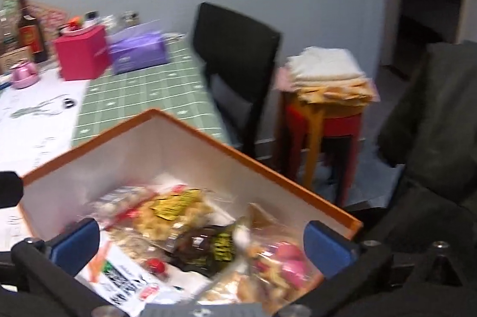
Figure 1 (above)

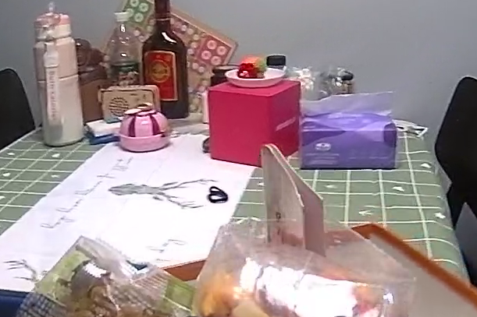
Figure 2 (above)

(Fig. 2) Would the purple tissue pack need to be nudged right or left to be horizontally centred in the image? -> left
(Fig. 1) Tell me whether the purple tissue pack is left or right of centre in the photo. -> left
